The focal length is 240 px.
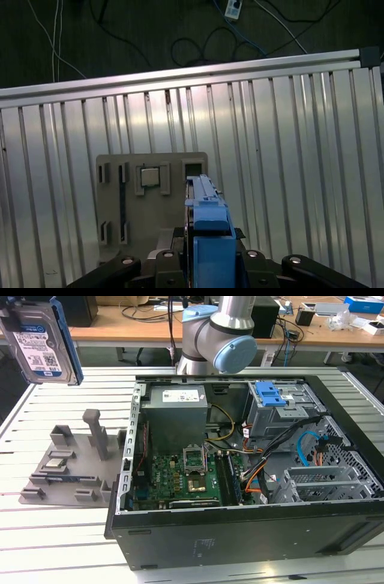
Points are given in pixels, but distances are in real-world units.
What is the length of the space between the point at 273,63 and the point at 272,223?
0.308 m

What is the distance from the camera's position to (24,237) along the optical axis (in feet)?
1.469

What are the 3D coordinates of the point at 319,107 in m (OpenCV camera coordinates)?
(0.251, -0.077, 0.460)

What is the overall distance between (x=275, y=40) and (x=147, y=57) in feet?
2.325

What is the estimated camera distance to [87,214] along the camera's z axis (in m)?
0.450

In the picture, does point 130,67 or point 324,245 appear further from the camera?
point 130,67

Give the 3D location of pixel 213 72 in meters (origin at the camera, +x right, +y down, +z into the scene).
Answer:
(0.044, -0.142, 0.455)

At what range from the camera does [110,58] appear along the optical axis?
1.270m

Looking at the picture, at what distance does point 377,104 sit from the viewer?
46.2 centimetres

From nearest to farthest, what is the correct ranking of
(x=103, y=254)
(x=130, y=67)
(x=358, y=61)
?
(x=103, y=254) < (x=358, y=61) < (x=130, y=67)

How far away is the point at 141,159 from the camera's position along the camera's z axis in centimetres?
44.4

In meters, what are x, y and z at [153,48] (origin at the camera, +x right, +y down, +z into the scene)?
(-0.197, -0.529, 1.275)

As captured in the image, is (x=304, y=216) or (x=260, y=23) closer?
(x=304, y=216)

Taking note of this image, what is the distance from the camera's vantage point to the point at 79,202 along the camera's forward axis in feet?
1.477

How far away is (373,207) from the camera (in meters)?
0.464

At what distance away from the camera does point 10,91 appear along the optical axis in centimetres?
44.2

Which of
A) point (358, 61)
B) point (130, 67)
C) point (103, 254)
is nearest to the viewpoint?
point (103, 254)

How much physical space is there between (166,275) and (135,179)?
13.85 inches

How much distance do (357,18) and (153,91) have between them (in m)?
1.458

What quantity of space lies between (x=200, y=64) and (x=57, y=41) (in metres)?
0.785

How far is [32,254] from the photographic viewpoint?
0.449 metres

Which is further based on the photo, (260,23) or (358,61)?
(260,23)

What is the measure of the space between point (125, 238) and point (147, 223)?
46mm
